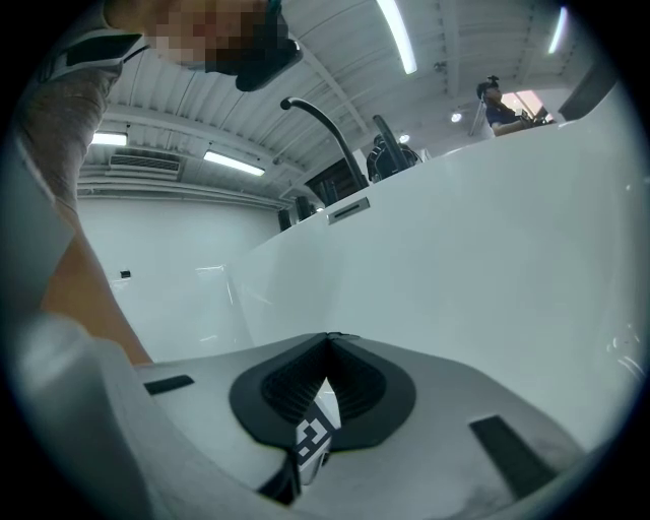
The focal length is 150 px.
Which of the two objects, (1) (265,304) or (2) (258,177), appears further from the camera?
(2) (258,177)

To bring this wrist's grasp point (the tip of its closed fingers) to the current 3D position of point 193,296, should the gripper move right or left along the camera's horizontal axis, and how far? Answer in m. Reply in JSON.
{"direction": "left", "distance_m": 0.628}

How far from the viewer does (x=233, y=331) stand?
0.686 metres

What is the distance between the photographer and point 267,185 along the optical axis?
11.890ft

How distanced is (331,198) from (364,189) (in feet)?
0.323

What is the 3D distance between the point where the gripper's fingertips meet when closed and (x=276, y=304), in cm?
47.3

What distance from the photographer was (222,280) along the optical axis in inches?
28.17

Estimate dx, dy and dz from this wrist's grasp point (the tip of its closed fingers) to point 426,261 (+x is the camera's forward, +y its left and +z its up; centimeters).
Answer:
(15.5, -19.9, 4.5)

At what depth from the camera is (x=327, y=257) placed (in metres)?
0.389

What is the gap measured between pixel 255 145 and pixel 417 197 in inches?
121.44

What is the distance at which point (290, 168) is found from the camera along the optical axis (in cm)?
297.9

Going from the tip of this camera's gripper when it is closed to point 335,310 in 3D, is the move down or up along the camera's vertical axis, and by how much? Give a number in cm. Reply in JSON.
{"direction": "down", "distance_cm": 8.6}

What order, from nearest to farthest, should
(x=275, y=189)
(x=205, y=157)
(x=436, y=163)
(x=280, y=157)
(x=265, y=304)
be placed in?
1. (x=436, y=163)
2. (x=265, y=304)
3. (x=205, y=157)
4. (x=280, y=157)
5. (x=275, y=189)

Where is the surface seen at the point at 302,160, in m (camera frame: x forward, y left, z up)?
(3.128, 0.535, 2.206)

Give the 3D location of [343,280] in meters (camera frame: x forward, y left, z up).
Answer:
(0.367, -0.044, -0.057)

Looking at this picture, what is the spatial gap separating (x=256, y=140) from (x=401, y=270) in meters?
3.164

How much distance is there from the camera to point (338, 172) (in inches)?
139.60

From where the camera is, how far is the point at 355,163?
35.3cm

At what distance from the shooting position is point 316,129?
91.66 inches

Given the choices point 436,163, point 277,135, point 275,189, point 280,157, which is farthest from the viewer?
point 275,189

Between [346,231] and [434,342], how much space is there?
313 mm

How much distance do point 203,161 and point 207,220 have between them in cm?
124.1

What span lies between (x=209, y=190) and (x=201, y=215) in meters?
0.597

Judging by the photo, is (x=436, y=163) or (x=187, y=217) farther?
(x=187, y=217)

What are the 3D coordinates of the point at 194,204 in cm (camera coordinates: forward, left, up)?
(260.4, 283.2, 114.3)

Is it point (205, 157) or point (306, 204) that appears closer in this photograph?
point (306, 204)

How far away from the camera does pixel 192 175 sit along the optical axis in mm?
2292
